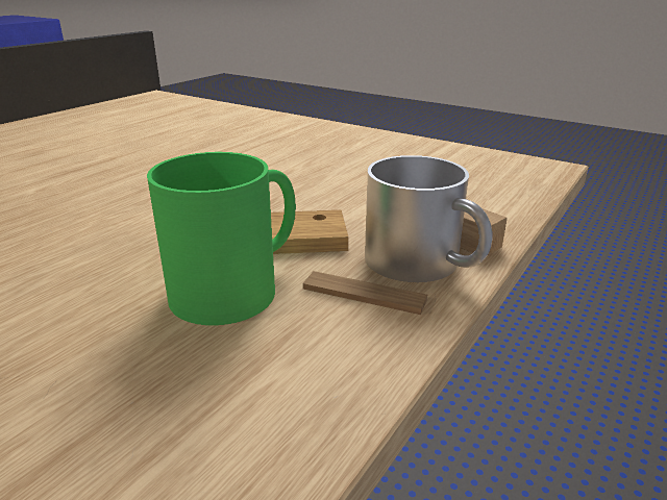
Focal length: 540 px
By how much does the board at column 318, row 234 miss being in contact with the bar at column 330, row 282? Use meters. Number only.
0.044
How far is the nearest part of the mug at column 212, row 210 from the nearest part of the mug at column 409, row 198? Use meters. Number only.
0.061
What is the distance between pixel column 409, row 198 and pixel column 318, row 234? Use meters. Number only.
0.112
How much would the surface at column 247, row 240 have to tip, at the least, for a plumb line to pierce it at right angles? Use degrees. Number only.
90
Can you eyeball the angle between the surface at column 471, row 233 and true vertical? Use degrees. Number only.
0
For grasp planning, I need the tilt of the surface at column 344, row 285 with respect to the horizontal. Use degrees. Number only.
0
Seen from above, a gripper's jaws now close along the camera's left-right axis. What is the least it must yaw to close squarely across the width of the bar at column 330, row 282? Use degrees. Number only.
68
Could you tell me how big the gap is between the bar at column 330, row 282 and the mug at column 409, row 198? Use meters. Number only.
0.021
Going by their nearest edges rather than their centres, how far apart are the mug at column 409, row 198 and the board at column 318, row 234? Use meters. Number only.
0.016
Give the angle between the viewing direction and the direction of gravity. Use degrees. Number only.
62
